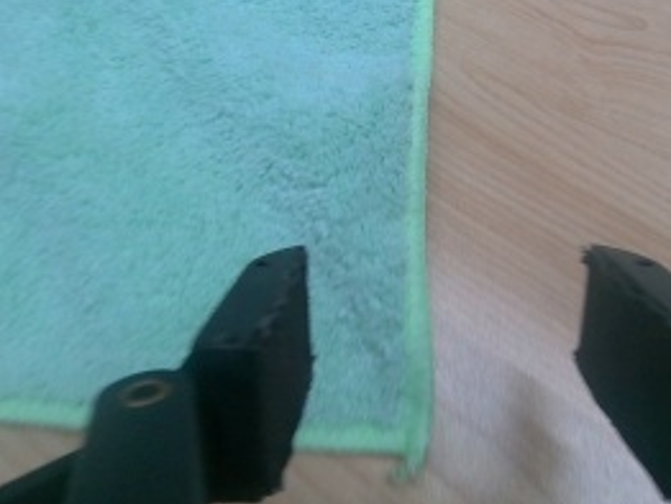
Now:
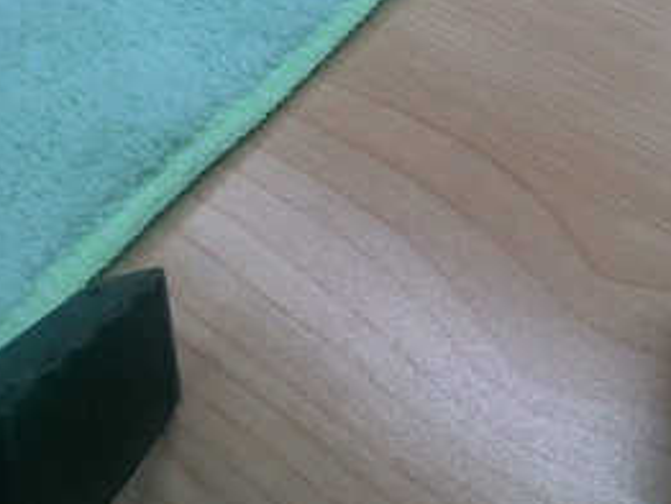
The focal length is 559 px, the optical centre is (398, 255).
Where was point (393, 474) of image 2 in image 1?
out of view
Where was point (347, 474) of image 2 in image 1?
out of view
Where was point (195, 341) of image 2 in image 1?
out of view
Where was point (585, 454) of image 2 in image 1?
out of view
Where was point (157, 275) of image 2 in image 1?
on the gripper
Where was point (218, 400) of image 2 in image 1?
out of view
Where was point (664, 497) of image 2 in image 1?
out of view
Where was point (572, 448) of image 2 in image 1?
out of view
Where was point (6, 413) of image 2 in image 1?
on the gripper
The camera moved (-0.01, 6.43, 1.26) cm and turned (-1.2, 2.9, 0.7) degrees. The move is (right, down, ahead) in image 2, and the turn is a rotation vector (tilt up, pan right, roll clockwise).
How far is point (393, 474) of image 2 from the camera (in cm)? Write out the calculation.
Match in image 1: out of view, so can't triangulate
Estimated depth ≈ 9.0 cm
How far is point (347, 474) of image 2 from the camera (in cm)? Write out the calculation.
Match in image 1: out of view, so can't triangulate
Estimated depth ≈ 9.0 cm
